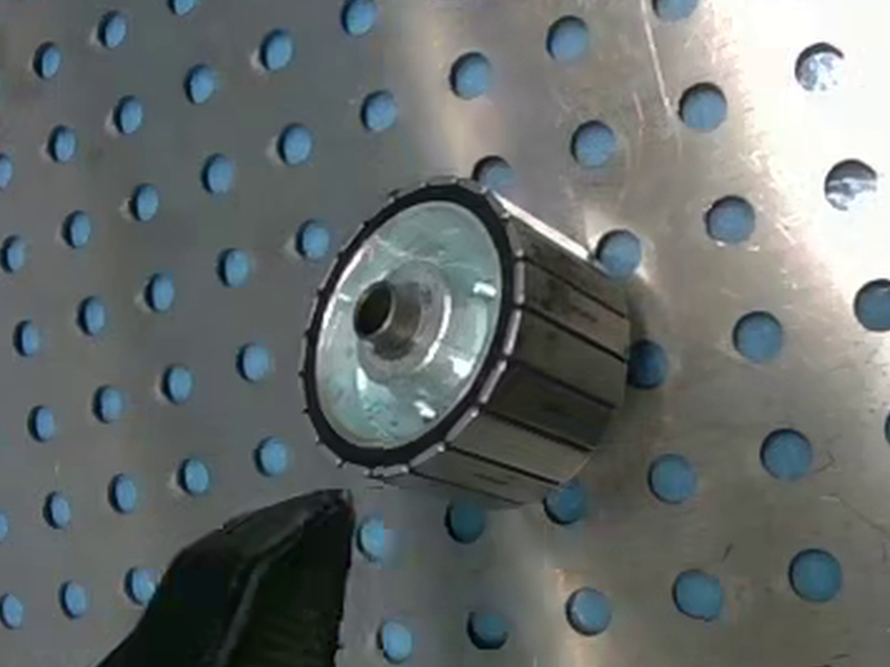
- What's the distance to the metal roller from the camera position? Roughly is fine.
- 15 centimeters
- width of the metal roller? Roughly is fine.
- 5 centimeters
